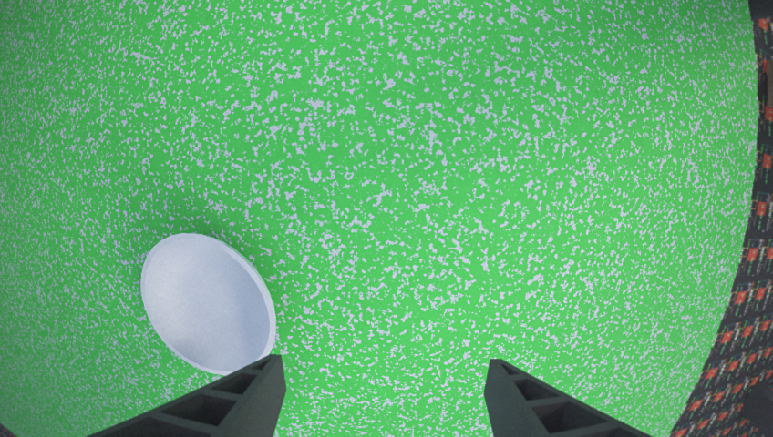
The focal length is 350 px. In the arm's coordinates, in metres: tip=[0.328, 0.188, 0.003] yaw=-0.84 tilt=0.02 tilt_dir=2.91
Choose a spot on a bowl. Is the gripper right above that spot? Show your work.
Bowl: at (208, 303)
Where the gripper would land: (390, 294)
Offset right in the image ≈ -0.099 m
Offset up in the image ≈ -0.011 m
Image right, in the arm's axes = (cos(yaw), sin(yaw)) = (cos(-0.84), sin(-0.84)) = (0.667, -0.745)
Image up, in the arm's axes = (-sin(yaw), cos(yaw)) = (0.745, 0.667)
Move = offset right * image right + offset up * image up = -0.099 * (0.667, -0.745) + (-0.011) * (0.745, 0.667) = (-0.074, 0.066) m
Goal = tip + move = (0.328, 0.188) + (-0.074, 0.066) = (0.254, 0.254) m
Length of the move = sqrt((-0.074)^2 + 0.066^2) = 0.099 m
Lined up (within 0.02 m)? 0.099 >= 0.02, so no
